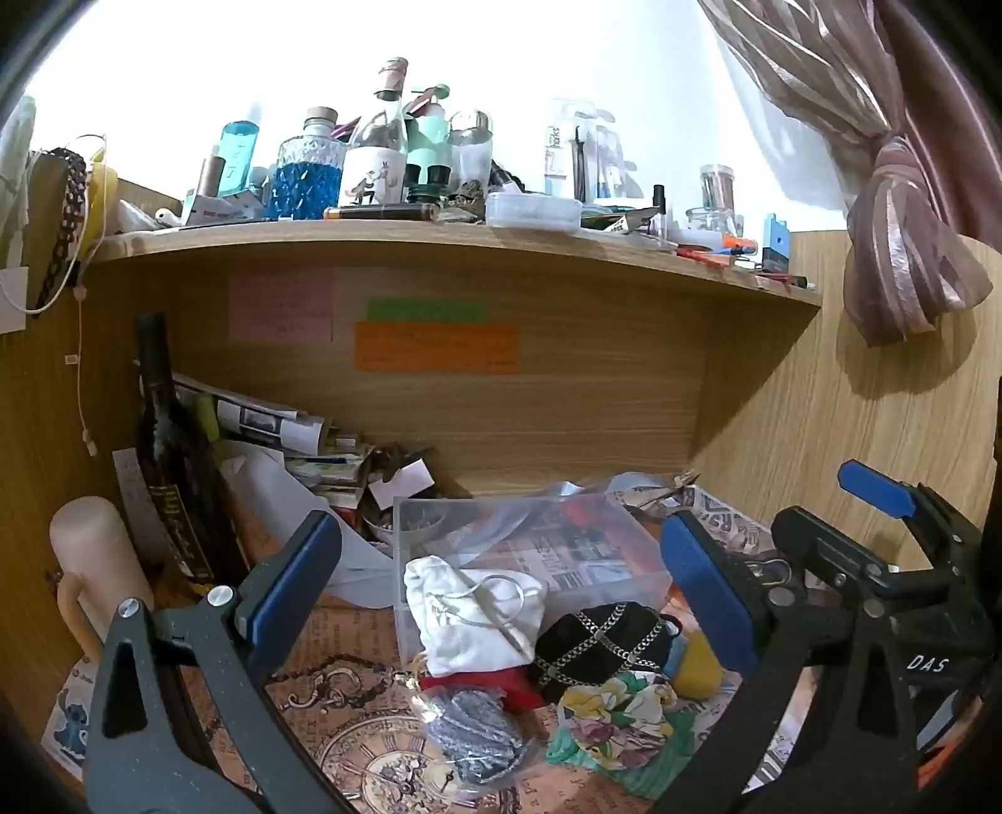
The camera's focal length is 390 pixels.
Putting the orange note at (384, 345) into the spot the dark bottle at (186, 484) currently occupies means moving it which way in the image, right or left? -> left
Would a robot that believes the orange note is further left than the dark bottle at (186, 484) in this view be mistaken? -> yes
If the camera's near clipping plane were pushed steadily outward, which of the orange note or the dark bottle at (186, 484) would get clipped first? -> the dark bottle
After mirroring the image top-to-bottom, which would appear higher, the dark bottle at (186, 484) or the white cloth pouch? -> the white cloth pouch
